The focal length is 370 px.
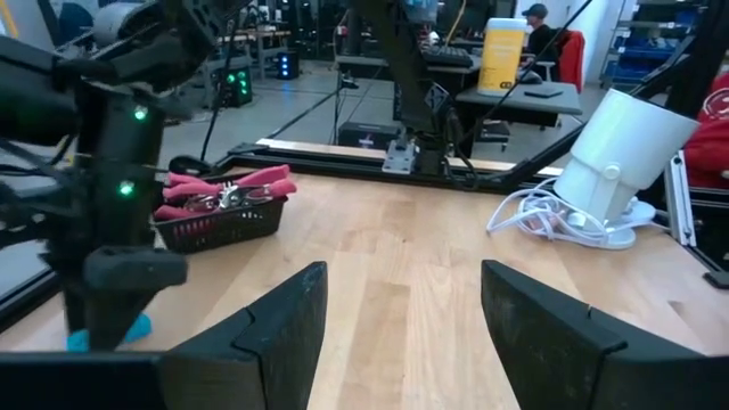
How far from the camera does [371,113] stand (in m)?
3.866

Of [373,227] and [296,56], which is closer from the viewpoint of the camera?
[373,227]

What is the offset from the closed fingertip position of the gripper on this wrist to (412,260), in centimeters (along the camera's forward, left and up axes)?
(34.0, -4.5, -4.4)

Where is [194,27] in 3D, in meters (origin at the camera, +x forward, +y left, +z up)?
(0.278, 0.132, 0.138)

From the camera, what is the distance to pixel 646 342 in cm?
6.0

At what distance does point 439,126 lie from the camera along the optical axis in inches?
24.59

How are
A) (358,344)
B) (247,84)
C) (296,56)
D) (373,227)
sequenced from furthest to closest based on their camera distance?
(296,56) > (247,84) > (373,227) > (358,344)

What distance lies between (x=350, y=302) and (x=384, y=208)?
0.713 ft

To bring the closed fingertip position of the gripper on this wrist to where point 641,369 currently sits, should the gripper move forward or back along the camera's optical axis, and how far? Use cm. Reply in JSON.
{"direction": "back", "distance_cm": 5.9}

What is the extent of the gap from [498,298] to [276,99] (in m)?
5.416

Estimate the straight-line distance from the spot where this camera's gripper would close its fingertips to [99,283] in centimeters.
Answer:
21.1

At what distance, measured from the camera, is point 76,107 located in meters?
0.247

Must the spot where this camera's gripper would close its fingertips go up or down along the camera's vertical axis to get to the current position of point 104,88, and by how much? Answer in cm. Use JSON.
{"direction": "up", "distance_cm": 10.3}

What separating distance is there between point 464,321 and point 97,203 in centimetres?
32.0

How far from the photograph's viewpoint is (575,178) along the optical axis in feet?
1.612

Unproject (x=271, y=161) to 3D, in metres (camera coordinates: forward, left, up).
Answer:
(0.687, 0.178, 0.089)

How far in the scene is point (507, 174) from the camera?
63.2 centimetres

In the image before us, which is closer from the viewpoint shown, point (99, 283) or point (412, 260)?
point (99, 283)

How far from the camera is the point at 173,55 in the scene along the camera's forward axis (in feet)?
0.883

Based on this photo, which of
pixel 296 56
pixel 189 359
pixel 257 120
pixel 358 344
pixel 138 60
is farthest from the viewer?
pixel 296 56

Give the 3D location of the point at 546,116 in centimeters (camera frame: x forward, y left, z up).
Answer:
(110.8, -53.9, 27.8)

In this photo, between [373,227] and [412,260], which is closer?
[412,260]

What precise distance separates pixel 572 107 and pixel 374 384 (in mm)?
1079

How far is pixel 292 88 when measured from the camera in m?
5.188

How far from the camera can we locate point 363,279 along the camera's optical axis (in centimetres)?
41.0

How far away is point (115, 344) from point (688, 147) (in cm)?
158.4

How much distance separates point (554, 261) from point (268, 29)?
18.588ft
